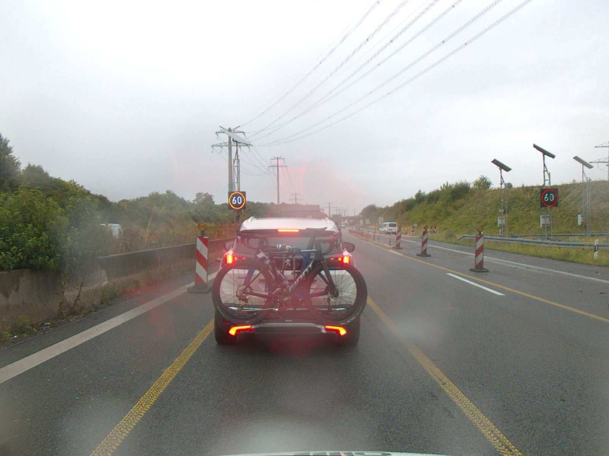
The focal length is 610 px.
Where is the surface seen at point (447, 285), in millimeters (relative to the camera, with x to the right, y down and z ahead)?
(3651, 1386, 15611)

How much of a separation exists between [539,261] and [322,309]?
69.7 ft

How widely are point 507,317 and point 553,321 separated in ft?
2.52

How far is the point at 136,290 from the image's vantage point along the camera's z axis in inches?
516

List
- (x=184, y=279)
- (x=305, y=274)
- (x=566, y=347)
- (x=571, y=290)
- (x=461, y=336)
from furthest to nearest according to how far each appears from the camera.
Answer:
1. (x=184, y=279)
2. (x=571, y=290)
3. (x=461, y=336)
4. (x=566, y=347)
5. (x=305, y=274)

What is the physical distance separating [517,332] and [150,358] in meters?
5.05

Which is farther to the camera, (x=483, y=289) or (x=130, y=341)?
(x=483, y=289)

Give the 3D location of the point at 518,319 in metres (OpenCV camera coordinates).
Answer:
(3.52, 1.42, 10.06)

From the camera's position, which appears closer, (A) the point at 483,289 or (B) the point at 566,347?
(B) the point at 566,347

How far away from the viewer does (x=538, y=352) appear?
7323 mm

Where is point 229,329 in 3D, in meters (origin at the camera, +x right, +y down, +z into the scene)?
(-0.80, 1.03, 6.55)

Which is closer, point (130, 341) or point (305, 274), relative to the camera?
point (305, 274)

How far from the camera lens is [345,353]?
6.43 metres

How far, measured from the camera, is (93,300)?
10979 mm

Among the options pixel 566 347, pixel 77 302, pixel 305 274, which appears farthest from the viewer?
pixel 77 302

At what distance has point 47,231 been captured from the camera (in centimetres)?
979

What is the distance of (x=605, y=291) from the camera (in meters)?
14.1

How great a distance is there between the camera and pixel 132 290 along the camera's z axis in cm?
1296

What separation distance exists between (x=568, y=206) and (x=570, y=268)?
53203 mm

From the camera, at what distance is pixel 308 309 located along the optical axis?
270 inches

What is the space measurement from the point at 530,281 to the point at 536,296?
4061 mm

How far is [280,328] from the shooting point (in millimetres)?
6346

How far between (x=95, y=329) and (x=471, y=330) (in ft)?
17.8
